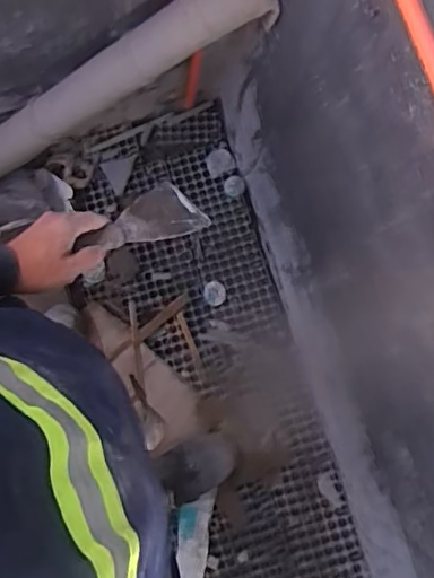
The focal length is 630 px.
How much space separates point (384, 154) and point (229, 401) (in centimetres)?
87.2

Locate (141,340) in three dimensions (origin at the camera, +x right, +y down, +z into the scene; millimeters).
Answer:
(-187, 118, 1534)

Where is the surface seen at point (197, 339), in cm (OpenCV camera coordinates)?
(-5.4, 11.5, 156.2)

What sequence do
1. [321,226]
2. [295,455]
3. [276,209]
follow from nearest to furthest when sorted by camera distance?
[321,226] → [276,209] → [295,455]

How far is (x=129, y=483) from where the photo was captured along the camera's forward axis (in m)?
0.381

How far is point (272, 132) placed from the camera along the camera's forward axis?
129.0 centimetres

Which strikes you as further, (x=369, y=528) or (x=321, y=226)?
(x=369, y=528)

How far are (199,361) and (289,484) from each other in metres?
0.340

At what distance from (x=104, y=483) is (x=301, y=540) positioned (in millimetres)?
1280

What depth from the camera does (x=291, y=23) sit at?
980 mm

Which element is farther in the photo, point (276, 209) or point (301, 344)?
point (301, 344)

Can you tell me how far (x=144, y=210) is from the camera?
2.446ft

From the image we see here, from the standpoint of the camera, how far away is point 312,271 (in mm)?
1277

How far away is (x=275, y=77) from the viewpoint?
1164 mm

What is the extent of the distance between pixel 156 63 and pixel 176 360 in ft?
2.438

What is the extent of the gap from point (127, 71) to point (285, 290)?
68.0 centimetres

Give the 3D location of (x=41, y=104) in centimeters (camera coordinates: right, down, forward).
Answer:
(-34.7, -36.4, 117.2)

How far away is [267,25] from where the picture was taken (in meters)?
1.036

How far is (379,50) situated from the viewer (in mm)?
718

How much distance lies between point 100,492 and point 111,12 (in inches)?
37.31

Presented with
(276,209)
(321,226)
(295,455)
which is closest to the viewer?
(321,226)

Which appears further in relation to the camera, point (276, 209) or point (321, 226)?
point (276, 209)

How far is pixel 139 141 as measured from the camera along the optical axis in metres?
1.638
